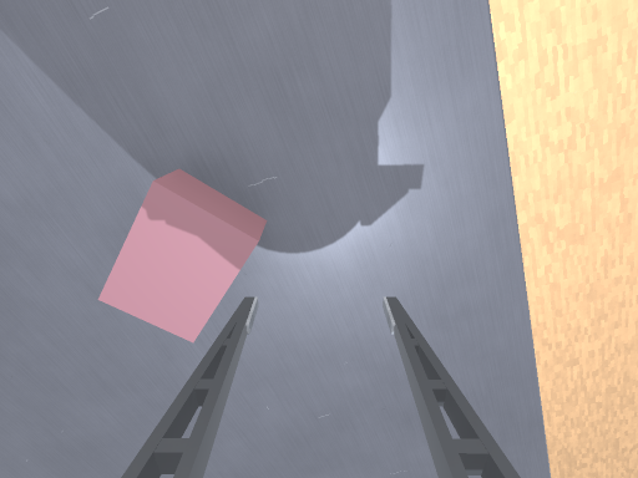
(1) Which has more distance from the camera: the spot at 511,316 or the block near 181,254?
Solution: spot at 511,316
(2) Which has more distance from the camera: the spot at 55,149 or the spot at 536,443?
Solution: spot at 536,443
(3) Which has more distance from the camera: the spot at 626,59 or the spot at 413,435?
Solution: spot at 626,59
